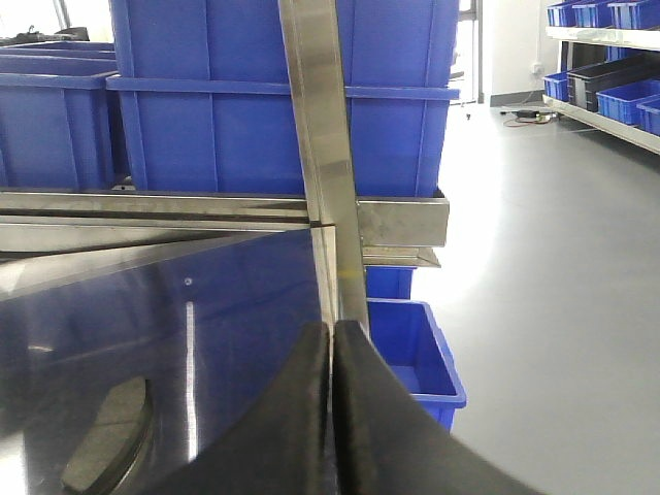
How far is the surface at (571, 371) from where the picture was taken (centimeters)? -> approx. 172.7 cm
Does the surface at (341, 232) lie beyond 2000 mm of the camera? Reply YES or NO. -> NO
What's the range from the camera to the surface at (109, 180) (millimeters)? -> approx. 764 mm
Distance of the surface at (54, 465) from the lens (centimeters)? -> approx. 32.1 cm
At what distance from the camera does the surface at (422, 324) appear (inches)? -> approx. 53.1 in
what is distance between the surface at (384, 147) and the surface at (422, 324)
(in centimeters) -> approx. 71.6 cm
